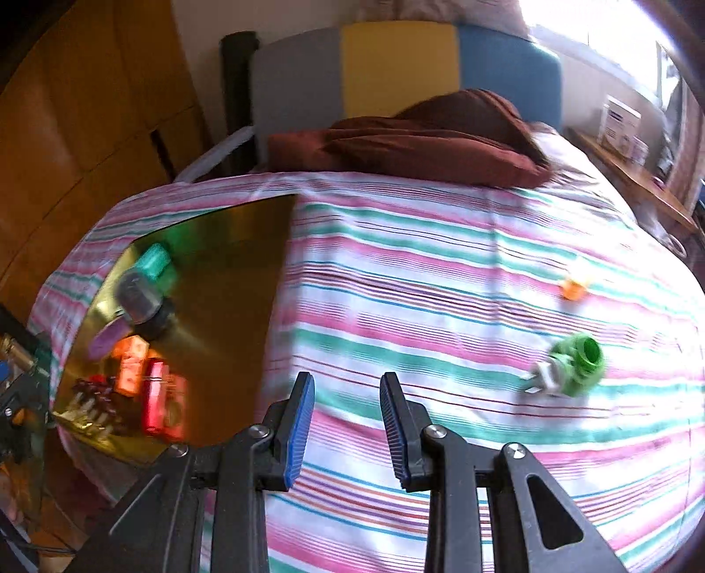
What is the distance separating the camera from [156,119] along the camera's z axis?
2.554 feet

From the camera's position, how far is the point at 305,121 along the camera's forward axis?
78.7cm

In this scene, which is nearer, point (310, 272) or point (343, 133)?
point (310, 272)

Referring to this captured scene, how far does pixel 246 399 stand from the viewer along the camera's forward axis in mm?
195

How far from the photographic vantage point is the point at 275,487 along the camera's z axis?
0.06m

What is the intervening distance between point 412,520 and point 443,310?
172 millimetres

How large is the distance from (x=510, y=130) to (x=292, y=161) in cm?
38.3

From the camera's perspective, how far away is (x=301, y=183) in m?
0.39

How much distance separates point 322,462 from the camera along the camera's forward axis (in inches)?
6.30

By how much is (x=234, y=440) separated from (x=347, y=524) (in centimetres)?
12.3

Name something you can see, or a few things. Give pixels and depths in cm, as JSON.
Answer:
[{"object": "tray", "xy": [247, 282], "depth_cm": 27.3}, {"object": "red cylinder", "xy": [161, 399], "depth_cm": 17.9}, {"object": "green toy", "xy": [573, 366], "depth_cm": 14.8}]

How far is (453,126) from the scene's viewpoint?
16.21 inches

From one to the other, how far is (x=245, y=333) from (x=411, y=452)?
0.647ft

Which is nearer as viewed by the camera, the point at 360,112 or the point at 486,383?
the point at 486,383

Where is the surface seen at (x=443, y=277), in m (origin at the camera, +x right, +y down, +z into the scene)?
(0.095, -0.030, 0.252)

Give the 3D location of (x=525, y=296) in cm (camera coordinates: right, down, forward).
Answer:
(17.8, -1.1, 22.7)

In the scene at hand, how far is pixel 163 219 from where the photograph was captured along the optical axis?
1.399 feet

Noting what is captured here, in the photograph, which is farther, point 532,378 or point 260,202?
point 260,202
